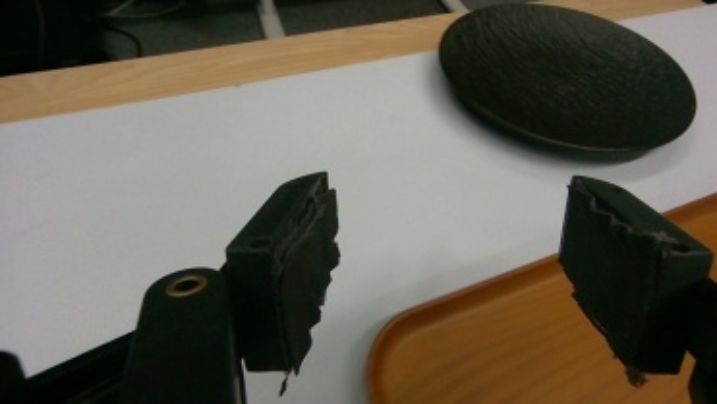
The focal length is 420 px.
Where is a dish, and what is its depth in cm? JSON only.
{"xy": [569, 74], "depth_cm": 36.0}
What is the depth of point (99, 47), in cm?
136.1
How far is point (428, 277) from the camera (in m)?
0.231
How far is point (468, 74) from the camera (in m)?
0.335
